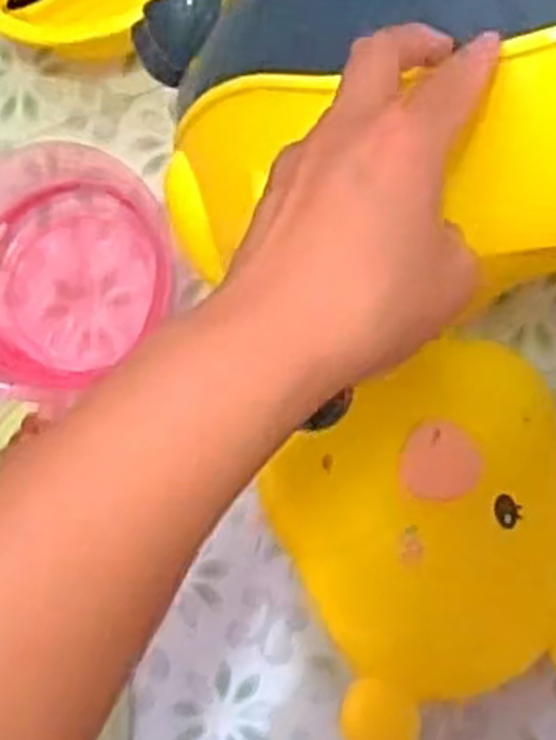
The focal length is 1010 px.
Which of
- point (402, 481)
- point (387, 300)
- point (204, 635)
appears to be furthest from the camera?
point (204, 635)

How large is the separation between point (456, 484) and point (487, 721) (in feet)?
0.605

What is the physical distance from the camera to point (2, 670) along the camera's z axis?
224mm

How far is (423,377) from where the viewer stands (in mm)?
613

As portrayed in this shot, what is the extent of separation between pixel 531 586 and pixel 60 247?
408 mm

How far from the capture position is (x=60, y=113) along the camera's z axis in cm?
78.6

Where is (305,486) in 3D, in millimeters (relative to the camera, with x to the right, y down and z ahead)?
(16, 65, 571)

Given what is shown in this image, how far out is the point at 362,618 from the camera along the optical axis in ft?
1.881

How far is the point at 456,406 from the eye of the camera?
62.5cm

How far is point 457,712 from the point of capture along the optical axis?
694 millimetres

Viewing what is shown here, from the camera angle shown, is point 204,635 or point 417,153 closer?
point 417,153

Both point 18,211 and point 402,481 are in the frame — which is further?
point 18,211

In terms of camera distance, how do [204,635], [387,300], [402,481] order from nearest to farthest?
1. [387,300]
2. [402,481]
3. [204,635]

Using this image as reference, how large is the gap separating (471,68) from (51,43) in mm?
495

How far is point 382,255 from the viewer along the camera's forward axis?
275 millimetres

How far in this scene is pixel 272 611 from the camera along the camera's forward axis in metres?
0.714

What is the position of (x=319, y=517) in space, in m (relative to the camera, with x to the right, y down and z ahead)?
(0.023, 0.083, 0.572)

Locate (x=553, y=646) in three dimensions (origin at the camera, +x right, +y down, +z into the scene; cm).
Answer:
(17.0, 17.0, 63.0)

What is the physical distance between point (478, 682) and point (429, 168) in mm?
404

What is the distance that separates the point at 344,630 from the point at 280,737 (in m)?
0.175

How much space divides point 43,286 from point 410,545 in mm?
332

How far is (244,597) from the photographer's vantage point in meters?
0.717

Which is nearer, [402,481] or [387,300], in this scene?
[387,300]
